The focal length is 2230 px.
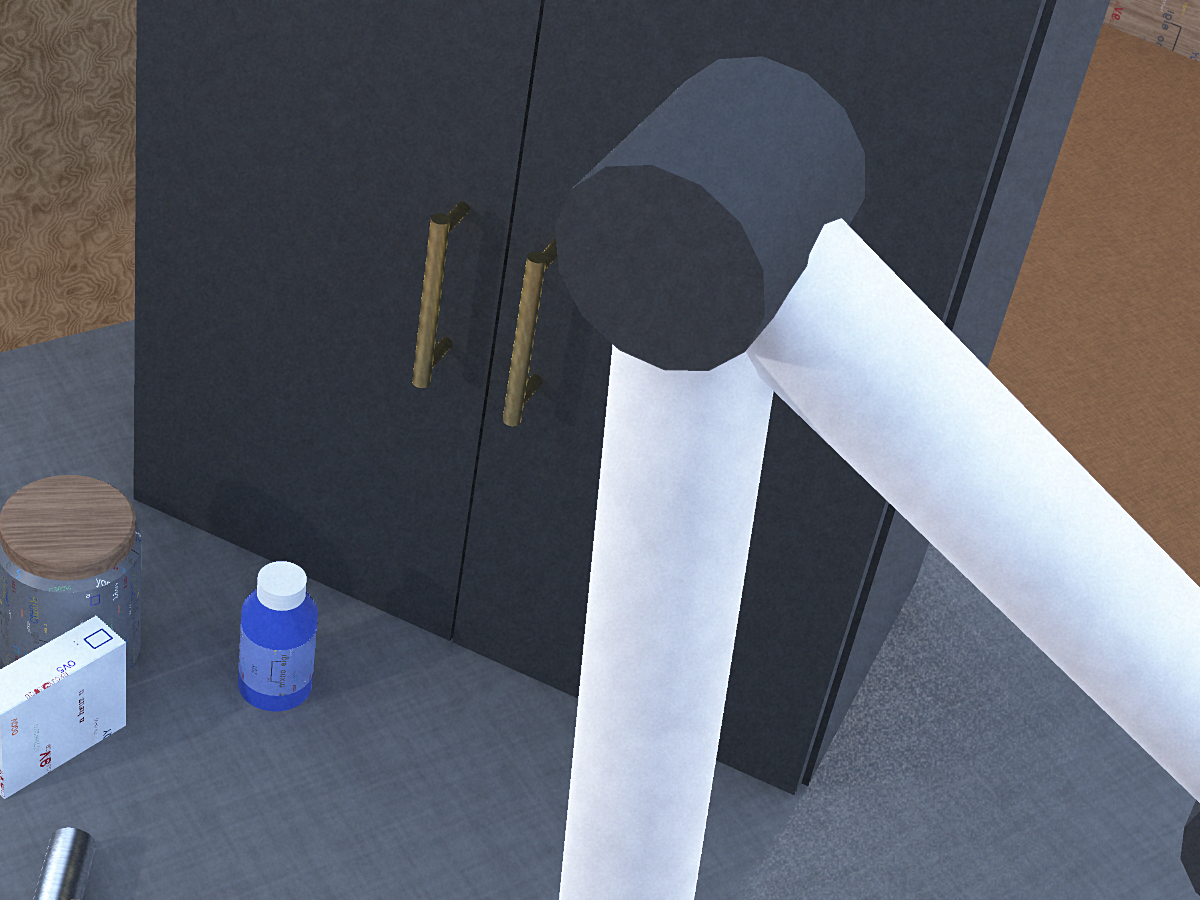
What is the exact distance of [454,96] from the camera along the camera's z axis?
1.224 m

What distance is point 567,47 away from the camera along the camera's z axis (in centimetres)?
117.3

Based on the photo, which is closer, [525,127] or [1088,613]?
[1088,613]

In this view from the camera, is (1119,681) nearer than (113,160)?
Yes

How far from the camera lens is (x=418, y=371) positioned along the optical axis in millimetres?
1304

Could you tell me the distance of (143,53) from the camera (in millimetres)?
1303

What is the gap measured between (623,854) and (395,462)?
0.631 m

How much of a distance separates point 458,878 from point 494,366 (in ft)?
1.014

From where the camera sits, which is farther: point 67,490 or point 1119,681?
point 67,490

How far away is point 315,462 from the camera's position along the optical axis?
144.1 cm

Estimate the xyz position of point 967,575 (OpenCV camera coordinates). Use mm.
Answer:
(118, 40, 715)

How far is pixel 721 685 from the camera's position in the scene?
2.527ft

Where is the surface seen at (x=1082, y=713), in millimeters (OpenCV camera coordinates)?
(329, 180, 1522)

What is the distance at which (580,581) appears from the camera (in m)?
1.399

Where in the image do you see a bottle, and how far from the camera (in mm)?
(277,639), 1377 mm

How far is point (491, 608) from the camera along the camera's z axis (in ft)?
4.752

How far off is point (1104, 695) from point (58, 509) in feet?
2.631

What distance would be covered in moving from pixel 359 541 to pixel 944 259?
1.601ft
